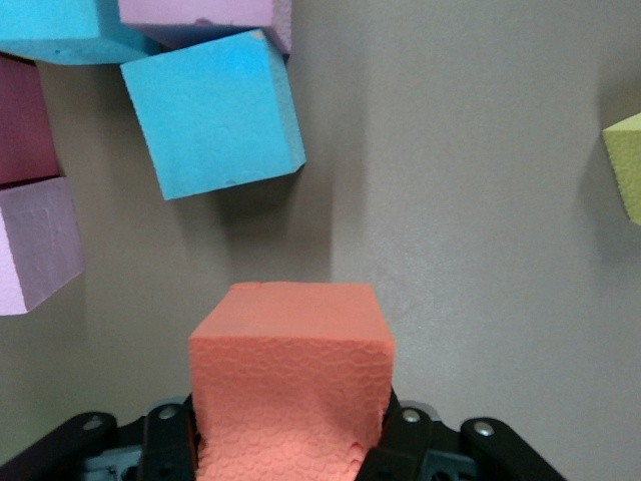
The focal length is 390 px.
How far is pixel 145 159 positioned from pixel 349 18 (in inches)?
5.42

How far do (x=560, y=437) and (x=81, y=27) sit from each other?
365mm

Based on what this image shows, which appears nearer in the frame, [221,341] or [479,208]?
[221,341]

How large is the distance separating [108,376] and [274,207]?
169mm

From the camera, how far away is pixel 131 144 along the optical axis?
22.3cm

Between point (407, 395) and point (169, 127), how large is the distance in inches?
8.64

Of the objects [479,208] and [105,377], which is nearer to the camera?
[479,208]

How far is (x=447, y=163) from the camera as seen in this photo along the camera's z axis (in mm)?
221

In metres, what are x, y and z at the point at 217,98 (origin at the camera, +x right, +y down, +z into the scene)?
(-0.045, -0.062, 0.163)

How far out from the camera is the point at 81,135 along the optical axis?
22.2cm

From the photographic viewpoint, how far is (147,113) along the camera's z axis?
0.166 meters

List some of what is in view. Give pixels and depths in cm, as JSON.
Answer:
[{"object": "crimson block", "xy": [21, 120], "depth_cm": 19.8}, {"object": "orange block", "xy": [291, 376], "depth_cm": 11.2}]

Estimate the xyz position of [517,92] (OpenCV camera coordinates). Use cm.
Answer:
(10.5, -8.3, 20.9)

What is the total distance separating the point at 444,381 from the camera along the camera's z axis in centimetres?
26.0

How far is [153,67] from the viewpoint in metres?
0.161

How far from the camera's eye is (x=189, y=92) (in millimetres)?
163

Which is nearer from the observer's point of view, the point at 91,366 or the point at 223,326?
the point at 223,326

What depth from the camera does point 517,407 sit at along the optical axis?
0.264 meters
